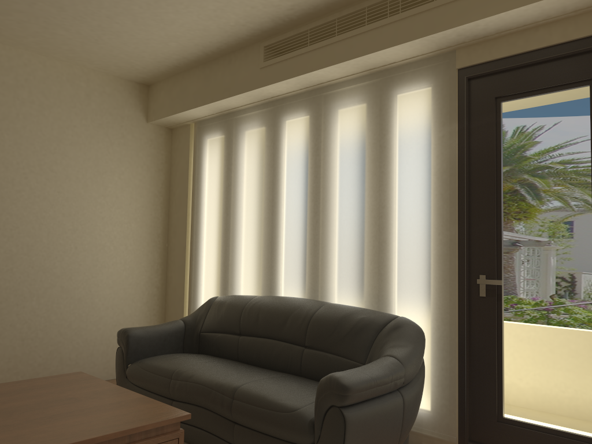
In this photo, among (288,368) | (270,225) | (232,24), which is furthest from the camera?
(270,225)

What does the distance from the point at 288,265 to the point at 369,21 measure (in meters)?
1.97

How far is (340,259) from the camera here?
12.7 ft

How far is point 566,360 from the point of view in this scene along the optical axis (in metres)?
2.82

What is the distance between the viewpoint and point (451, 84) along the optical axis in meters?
3.32

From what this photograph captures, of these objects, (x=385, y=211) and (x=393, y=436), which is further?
(x=385, y=211)

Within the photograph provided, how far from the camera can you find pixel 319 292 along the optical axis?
3978 millimetres

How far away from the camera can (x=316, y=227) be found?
13.3 feet

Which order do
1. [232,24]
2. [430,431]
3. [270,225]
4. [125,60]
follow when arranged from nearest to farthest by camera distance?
1. [430,431]
2. [232,24]
3. [270,225]
4. [125,60]

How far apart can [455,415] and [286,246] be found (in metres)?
1.82

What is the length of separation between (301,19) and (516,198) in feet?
6.65

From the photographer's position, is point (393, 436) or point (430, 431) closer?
point (393, 436)

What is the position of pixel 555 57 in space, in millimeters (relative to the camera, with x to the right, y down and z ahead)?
(1475, -933, 2910)

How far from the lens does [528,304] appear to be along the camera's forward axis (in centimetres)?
298

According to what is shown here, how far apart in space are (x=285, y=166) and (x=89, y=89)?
84.7 inches

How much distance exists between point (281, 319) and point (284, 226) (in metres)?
0.90

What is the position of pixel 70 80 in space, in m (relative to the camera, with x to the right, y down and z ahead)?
(-2.12, -1.33, 4.82)

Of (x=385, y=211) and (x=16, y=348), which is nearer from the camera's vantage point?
(x=385, y=211)

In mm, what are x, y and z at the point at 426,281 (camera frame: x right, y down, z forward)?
(857, 388, 3355)

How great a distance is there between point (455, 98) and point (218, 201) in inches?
97.3

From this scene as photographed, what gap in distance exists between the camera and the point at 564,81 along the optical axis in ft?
9.48

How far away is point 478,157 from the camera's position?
126 inches

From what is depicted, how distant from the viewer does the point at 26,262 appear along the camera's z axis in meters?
4.49
